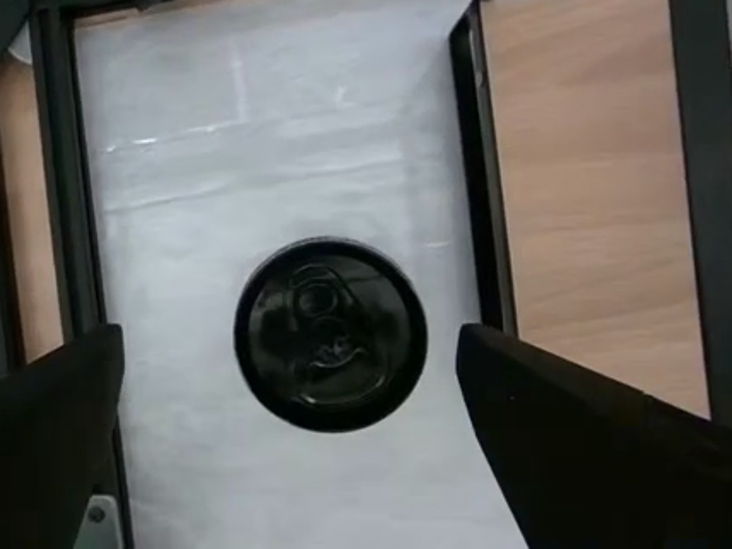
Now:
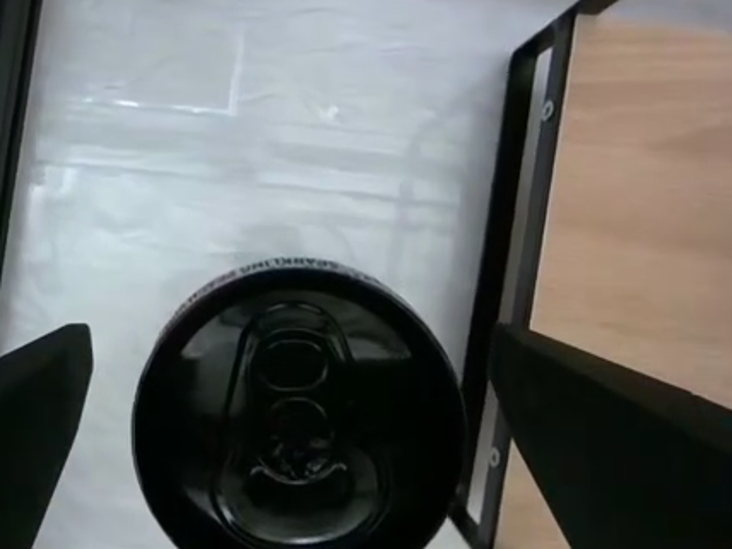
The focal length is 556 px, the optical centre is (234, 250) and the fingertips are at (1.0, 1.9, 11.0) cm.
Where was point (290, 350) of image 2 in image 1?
[312, 291]
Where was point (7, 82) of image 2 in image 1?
[75, 173]
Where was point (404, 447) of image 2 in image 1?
[396, 333]
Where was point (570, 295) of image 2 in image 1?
[535, 211]
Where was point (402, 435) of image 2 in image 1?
[393, 326]
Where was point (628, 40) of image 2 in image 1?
[524, 9]
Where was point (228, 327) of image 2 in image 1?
[273, 294]
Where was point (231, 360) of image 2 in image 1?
[281, 308]
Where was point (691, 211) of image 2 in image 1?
[607, 123]
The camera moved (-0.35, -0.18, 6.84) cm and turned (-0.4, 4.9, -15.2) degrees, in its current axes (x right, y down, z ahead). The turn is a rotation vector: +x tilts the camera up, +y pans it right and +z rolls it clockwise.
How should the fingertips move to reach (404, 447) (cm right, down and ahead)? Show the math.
In image 1: (396, 333)
Lens distortion: small
With the camera's turn undone = (396, 333) rotated by (0.4, -4.9, 15.2) degrees = (320, 360)
Shift in y = 360 - 447 = -87 px
Pixels from centre = 360 - 250 = 110 px
Depth = (focal length × move down - pixels from centre × move ahead) / shift = (556 × (-0.18) - 110 × 6.84) / (-87) = (-100.08 - 752.4) / (-87) = -852.48 / (-87) = 9.8 cm
Right of the camera = (x - centre x) × depth / focal length = (404 - 234) × 9.8 / 556 = 3.0 cm
Down from the camera = (y - centre y) × depth / focal length = (447 - 250) × 9.8 / 556 = 3.5 cm
Offset = (right, down, depth) - fingertips = (3.0, 3.5, 9.8) - (1.0, 1.9, 11.0) = (2.0, 1.6, -1.2) cm
Is that point where the fingertips would close? maybe
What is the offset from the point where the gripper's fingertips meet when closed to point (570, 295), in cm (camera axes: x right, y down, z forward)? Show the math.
In image 1: (535, 211)
Lens distortion: small
With the camera's turn undone = (535, 211) rotated by (0.4, -4.9, 15.2) degrees = (477, 280)
Shift in x = 477 - 570 = -93 px
Pixels from centre = 477 - 234 = 243 px
Depth = (focal length × move right - pixels from centre × move ahead) / shift = (556 × (-0.35) - 243 × 6.84) / (-93) = (-194.6 - 1662.12) / (-93) = -1856.72 / (-93) = 20.0 cm
Right of the camera = (x - centre x) × depth / focal length = (570 - 234) × 20.0 / 556 = 12.1 cm
Down from the camera = (y - centre y) × depth / focal length = (295 - 250) × 20.0 / 556 = 1.6 cm
Offset = (right, down, depth) - fingertips = (12.1, 1.6, 20.0) - (1.0, 1.9, 11.0) = (11.1, -0.3, 9.0) cm
Is that point where the fingertips would close? no
